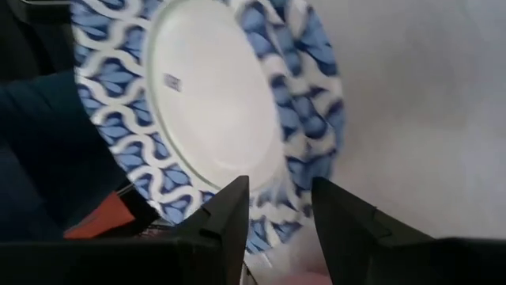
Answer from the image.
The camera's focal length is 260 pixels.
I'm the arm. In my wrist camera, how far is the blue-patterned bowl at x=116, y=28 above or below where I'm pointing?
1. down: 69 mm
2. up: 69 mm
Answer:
2
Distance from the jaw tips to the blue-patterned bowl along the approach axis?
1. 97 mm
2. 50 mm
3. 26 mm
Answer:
1
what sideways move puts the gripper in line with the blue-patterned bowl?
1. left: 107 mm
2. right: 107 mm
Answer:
1
